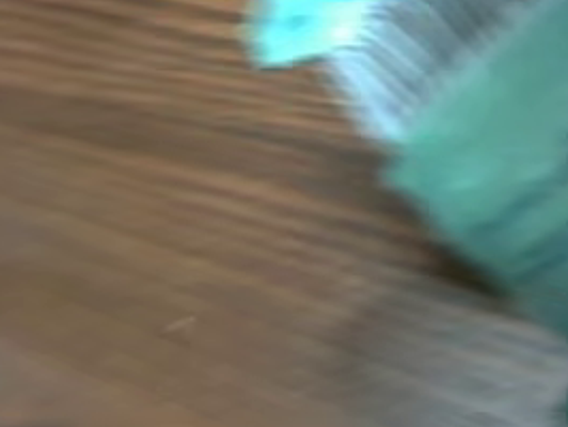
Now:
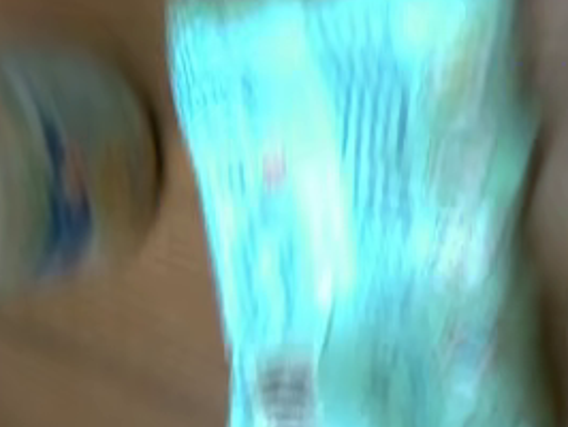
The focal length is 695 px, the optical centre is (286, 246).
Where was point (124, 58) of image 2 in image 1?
out of view
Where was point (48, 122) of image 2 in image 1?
out of view
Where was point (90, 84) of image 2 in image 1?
out of view
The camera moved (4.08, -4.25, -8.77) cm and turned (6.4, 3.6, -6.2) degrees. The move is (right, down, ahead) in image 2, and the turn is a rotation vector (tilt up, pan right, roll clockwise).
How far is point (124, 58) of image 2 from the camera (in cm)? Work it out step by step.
Same point in image 1: out of view, so can't triangulate
Estimated depth ≈ 19.4 cm
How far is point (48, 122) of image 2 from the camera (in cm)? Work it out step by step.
Same point in image 1: out of view, so can't triangulate
Estimated depth ≈ 15.7 cm
